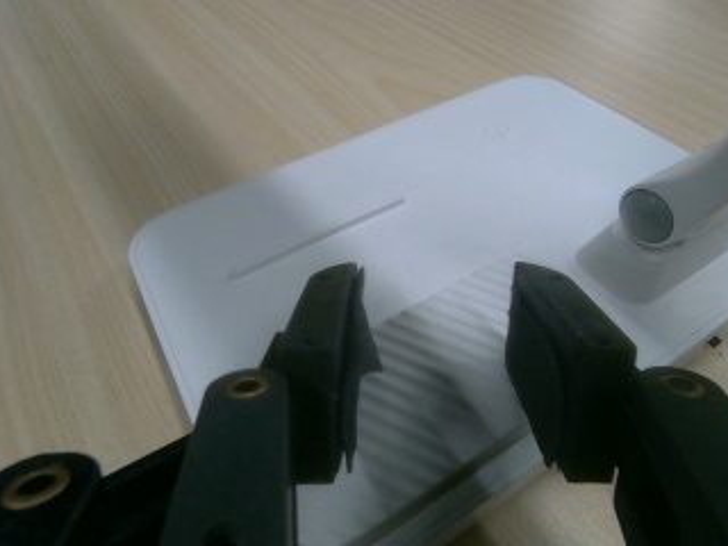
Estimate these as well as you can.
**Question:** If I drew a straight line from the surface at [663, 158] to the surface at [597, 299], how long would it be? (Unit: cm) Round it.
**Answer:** 7cm

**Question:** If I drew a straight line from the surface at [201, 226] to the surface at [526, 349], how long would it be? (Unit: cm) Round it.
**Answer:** 11cm

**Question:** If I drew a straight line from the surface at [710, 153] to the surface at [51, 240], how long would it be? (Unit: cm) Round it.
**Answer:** 19cm

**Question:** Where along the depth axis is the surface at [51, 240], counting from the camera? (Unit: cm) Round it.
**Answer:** 17cm

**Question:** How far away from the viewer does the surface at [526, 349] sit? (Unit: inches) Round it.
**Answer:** 3in

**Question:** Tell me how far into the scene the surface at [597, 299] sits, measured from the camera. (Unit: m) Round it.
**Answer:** 0.12m

